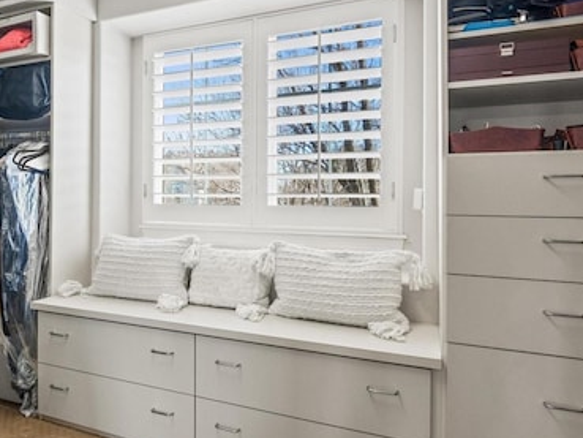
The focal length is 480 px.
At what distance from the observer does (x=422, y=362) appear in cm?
179

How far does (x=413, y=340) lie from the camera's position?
197 centimetres

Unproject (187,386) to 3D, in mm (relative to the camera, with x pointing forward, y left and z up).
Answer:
(2068, 460, -721)

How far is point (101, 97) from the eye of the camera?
260 cm

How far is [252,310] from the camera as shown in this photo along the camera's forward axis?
2.17 m

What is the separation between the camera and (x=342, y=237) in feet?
8.17

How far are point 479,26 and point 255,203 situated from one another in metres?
1.36

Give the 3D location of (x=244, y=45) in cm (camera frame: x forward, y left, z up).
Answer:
(259, 27, 96)

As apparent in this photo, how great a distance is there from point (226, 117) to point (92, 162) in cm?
83

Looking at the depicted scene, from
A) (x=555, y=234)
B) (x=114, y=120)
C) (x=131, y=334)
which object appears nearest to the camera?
(x=555, y=234)

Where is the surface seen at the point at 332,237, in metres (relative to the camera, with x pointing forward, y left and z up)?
(2.50, -0.19, -0.09)

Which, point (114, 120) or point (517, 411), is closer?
point (517, 411)

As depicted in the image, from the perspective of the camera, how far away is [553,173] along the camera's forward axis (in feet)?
5.36

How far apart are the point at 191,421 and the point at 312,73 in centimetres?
175

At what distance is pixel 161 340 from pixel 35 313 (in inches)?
30.7

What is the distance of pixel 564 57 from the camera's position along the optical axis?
1711mm

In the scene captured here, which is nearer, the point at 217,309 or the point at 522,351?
the point at 522,351

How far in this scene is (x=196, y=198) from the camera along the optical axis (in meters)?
2.72

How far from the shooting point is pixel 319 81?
2.44 meters

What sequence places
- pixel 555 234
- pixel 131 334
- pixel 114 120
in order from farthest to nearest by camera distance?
pixel 114 120 > pixel 131 334 > pixel 555 234

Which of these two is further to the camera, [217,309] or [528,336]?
[217,309]

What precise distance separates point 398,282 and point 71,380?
1602 mm

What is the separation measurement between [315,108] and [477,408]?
1.48m
